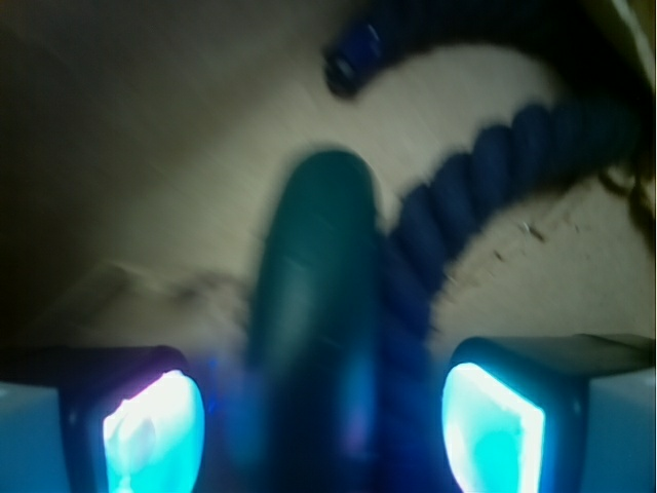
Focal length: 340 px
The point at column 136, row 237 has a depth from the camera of 8.0 cm.
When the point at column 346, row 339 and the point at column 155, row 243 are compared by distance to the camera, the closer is the point at column 346, row 339.
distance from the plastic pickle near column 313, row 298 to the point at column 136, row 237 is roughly 5.0 cm
